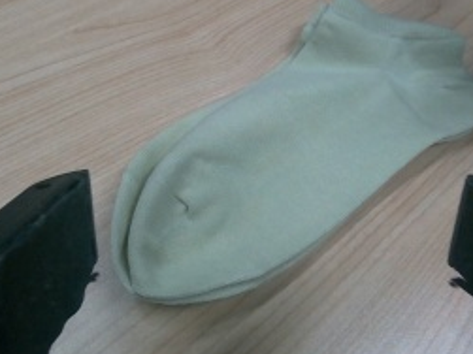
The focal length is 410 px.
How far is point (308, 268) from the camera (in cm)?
15.6
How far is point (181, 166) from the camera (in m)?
0.154
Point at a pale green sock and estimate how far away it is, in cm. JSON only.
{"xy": [253, 176], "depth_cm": 17.2}
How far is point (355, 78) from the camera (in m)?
0.197
